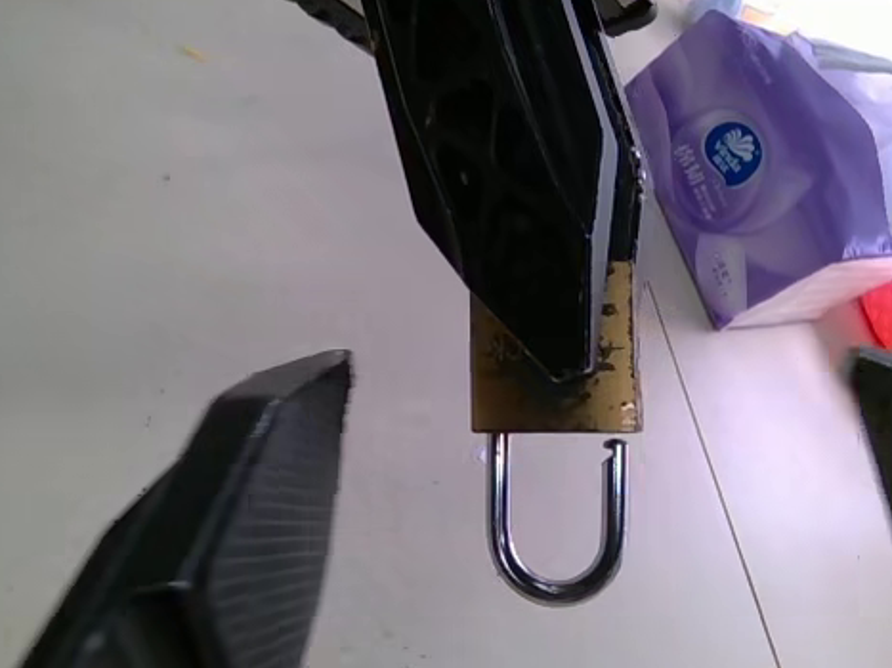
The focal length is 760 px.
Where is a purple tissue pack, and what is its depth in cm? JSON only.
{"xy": [763, 159], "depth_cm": 32.6}
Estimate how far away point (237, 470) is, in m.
0.067
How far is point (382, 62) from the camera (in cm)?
10.5
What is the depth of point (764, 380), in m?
0.355
